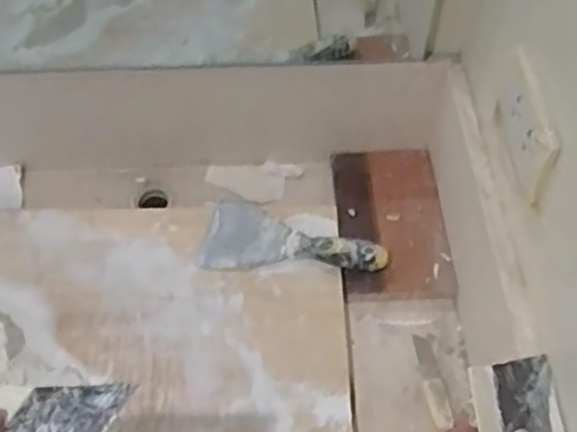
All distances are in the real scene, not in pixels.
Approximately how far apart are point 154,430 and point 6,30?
626 millimetres

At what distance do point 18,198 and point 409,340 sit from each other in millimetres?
501

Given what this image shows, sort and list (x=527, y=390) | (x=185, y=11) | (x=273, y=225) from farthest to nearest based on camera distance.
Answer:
(x=185, y=11)
(x=273, y=225)
(x=527, y=390)

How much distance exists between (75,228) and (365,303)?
33.5cm

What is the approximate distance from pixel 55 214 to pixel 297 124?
0.975 ft

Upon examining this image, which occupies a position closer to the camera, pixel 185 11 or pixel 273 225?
pixel 273 225

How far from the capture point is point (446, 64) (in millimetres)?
784

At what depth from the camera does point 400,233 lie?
81.3 cm

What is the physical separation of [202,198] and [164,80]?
0.148 metres

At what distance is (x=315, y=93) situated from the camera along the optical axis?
81.2cm

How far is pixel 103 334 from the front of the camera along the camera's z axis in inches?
28.70

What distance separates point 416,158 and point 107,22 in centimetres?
46.2

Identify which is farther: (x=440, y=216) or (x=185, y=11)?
(x=185, y=11)

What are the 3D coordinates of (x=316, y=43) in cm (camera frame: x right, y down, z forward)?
(3.7, -22.5, 95.5)

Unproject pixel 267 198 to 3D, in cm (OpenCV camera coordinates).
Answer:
(-2.4, -2.1, 84.9)

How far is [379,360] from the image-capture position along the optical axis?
74.4 cm

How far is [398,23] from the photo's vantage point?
1.059m

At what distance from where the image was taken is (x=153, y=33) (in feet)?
3.278

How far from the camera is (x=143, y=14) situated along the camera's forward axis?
101.5 centimetres

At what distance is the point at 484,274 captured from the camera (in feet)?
2.500

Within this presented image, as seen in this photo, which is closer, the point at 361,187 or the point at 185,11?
the point at 361,187

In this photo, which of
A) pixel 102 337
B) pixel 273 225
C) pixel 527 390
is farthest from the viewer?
pixel 273 225

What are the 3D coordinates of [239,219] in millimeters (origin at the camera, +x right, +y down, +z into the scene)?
(-55, 4, 814)
